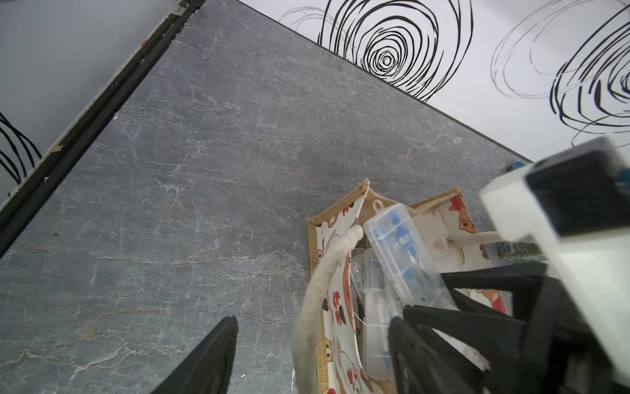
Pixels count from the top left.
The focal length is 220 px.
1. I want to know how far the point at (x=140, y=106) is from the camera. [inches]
12.3 in
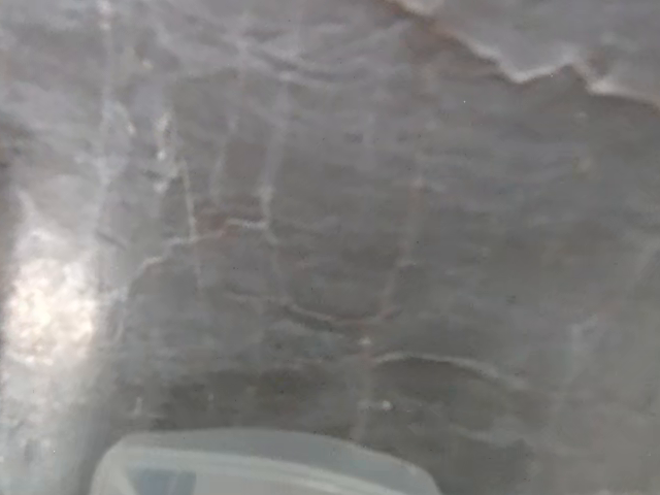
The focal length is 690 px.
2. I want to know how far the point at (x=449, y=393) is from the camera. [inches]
3.3 in
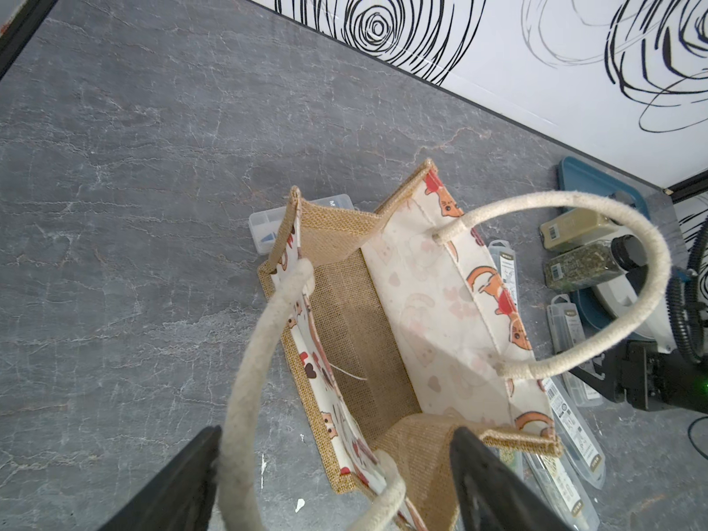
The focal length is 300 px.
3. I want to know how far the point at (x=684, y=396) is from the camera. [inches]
12.4 in
